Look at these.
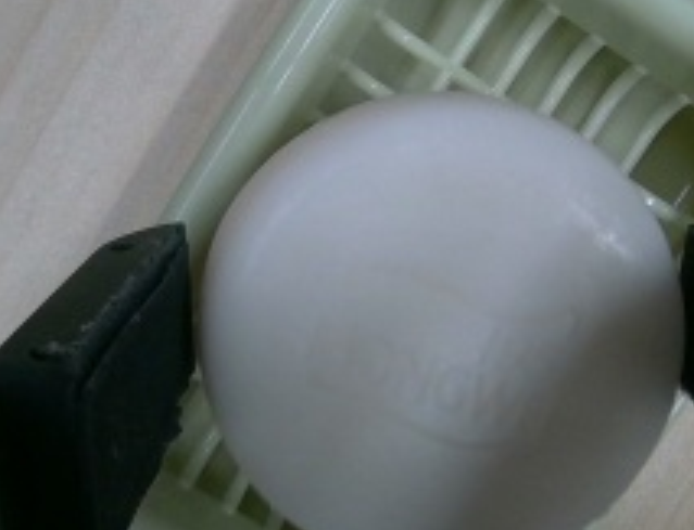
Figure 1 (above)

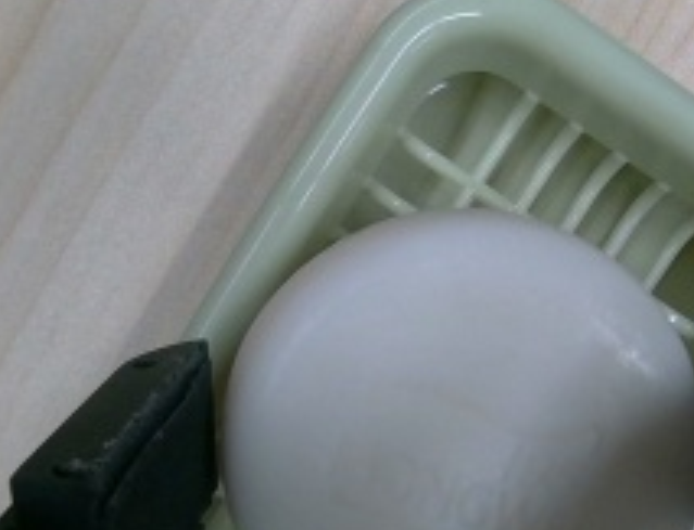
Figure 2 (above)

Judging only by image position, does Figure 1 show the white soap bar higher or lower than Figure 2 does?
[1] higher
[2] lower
1
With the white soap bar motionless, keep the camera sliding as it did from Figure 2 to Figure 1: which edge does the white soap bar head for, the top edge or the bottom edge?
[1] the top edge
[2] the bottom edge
1
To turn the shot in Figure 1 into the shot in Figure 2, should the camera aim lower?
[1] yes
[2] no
2
